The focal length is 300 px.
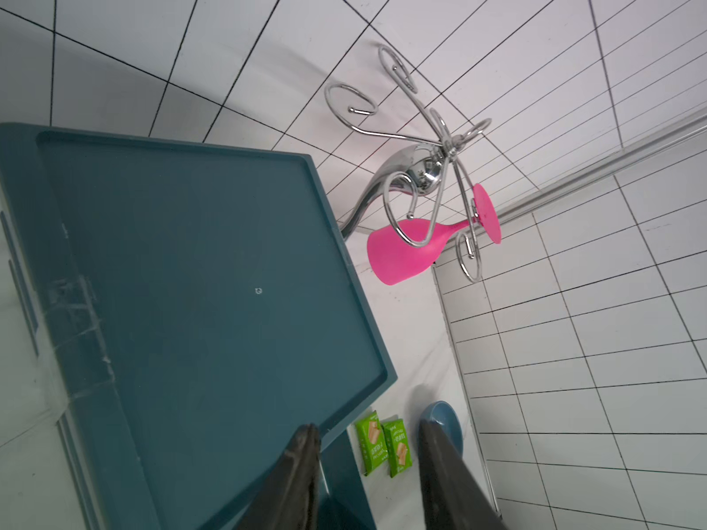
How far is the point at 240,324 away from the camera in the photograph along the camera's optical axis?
186 mm

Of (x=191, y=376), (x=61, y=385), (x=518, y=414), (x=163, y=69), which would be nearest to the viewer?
(x=61, y=385)

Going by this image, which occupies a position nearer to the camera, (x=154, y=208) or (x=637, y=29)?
(x=154, y=208)

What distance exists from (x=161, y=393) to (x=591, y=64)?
571 mm

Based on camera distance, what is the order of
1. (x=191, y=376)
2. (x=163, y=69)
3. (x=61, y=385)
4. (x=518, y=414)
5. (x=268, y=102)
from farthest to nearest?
(x=518, y=414), (x=268, y=102), (x=163, y=69), (x=191, y=376), (x=61, y=385)

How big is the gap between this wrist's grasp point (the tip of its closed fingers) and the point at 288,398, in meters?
0.109

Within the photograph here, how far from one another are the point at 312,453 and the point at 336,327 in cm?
15.4

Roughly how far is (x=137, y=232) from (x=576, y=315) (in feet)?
2.506

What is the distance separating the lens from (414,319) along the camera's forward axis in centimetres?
72.4

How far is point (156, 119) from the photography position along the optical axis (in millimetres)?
341

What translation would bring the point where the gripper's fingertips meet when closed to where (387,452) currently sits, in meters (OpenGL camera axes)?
(0.057, -0.248, -0.409)

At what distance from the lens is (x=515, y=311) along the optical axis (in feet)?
2.325

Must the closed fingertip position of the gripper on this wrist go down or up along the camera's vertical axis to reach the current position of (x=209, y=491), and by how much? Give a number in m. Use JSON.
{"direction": "down", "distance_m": 0.052}

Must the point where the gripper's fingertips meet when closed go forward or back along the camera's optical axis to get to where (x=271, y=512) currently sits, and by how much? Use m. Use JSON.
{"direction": "back", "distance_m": 0.033}

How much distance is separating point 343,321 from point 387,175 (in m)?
0.167

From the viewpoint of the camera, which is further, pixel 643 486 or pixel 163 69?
pixel 643 486

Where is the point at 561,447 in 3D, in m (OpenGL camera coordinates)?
(0.446, -0.367, -0.626)

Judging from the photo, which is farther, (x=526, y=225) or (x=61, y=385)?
(x=526, y=225)

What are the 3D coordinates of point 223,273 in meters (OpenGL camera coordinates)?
(-0.082, -0.005, -0.189)

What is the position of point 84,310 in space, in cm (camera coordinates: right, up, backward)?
(-11.9, -1.9, -13.4)

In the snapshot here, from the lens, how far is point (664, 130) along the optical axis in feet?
1.801

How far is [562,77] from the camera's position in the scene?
40.5 cm

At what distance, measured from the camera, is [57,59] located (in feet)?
0.885

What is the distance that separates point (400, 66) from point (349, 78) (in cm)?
5.9

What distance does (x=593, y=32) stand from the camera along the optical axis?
0.350 metres

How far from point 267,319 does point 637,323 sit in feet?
2.318

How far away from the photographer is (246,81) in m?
0.324
